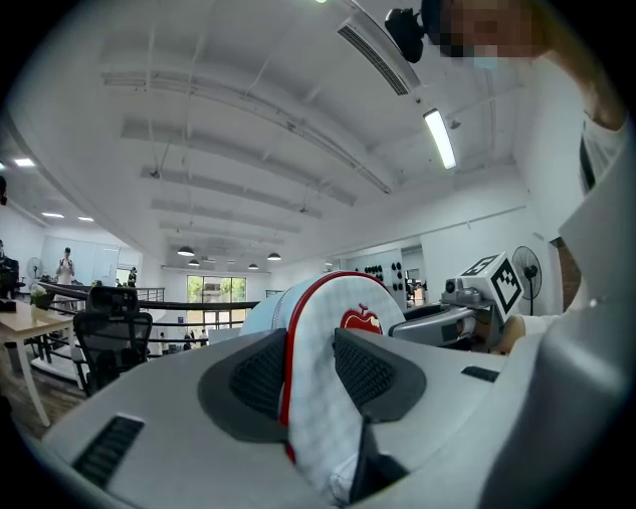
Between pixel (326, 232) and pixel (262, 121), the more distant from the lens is pixel (326, 232).
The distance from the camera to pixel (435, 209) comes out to 2.98 m.
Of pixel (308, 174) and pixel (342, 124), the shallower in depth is pixel (342, 124).
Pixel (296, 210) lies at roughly 5.14 m from the camera.
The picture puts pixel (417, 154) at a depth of 2.44 m.
